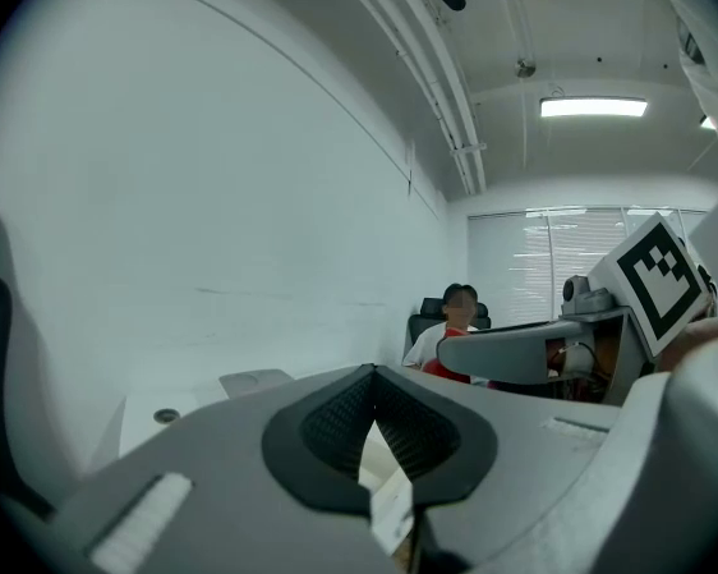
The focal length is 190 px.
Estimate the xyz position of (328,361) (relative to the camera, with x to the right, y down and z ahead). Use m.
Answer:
(-0.146, 0.356, 0.900)

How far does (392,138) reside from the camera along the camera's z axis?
1.317 metres

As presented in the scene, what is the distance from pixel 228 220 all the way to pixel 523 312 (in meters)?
2.942

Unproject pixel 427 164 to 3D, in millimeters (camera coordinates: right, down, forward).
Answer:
(791, -1446, 1925)

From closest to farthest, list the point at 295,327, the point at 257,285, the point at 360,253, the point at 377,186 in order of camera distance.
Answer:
the point at 257,285 → the point at 295,327 → the point at 360,253 → the point at 377,186

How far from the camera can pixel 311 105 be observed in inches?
27.34

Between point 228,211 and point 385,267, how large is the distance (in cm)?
94.4

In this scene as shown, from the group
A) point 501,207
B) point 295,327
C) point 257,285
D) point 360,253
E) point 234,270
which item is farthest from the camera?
point 501,207

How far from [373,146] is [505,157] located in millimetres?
2548

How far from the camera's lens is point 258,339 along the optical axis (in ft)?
2.094

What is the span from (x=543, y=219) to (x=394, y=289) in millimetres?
2419

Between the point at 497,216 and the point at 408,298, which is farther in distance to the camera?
the point at 497,216

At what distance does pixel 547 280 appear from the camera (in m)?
1.806

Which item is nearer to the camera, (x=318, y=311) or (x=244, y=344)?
(x=244, y=344)

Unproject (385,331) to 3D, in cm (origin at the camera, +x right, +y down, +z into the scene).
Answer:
(17.5, 30.6, 129.1)

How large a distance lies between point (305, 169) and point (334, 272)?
1.587 feet

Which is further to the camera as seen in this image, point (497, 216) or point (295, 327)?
point (497, 216)

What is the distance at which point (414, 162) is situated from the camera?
5.372 ft

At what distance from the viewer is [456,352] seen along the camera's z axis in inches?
4.87

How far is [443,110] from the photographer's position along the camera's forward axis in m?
1.180

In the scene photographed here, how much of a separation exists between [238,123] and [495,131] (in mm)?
3429

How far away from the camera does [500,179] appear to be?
215.3 cm

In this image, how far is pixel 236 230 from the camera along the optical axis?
1.836ft
